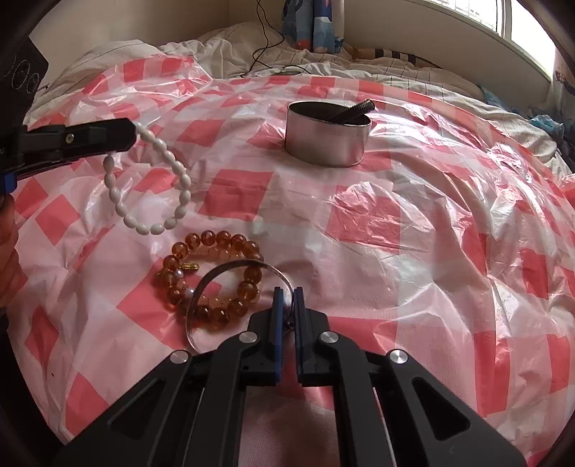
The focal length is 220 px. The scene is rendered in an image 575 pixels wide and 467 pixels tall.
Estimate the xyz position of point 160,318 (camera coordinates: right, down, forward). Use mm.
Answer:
(-80, 48, 115)

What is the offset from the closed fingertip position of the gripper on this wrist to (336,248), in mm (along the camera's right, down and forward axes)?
(31, -32, 18)

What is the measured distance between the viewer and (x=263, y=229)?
162 millimetres

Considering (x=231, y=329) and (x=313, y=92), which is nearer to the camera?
(x=231, y=329)

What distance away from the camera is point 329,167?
0.215m

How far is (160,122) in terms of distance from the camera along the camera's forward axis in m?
0.301

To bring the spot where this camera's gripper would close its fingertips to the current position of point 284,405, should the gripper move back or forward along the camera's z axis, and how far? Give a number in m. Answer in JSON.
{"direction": "back", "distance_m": 0.045}

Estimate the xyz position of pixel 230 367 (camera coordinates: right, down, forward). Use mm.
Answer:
(-19, 41, 61)

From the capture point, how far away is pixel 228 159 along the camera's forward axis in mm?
216

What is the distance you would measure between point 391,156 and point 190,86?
500 mm

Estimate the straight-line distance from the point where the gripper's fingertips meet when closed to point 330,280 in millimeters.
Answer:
28

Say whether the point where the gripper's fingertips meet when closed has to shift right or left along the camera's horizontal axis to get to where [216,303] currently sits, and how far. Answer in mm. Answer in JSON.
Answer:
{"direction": "left", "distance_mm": 45}

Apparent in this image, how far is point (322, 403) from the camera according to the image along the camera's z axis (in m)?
0.084

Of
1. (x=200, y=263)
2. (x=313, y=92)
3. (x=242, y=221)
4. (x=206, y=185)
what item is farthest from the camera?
(x=313, y=92)

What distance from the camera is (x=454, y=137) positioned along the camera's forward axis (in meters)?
0.300

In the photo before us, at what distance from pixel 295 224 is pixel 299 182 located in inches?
1.76

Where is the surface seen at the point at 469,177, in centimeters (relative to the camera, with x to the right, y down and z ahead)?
(21.0, -7.3, 18.5)

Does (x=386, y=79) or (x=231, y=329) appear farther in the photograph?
(x=386, y=79)

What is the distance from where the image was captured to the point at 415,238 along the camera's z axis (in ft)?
0.486

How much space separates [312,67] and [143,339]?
30.67 inches

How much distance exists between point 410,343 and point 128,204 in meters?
0.260

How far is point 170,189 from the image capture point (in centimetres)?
20.9

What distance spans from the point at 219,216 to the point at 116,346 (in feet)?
0.416

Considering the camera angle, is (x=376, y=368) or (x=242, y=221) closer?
(x=376, y=368)

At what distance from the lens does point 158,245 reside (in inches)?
5.99

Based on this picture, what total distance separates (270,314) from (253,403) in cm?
4.8

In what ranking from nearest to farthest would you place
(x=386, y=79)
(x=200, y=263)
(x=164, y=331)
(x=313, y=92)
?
(x=164, y=331)
(x=200, y=263)
(x=313, y=92)
(x=386, y=79)
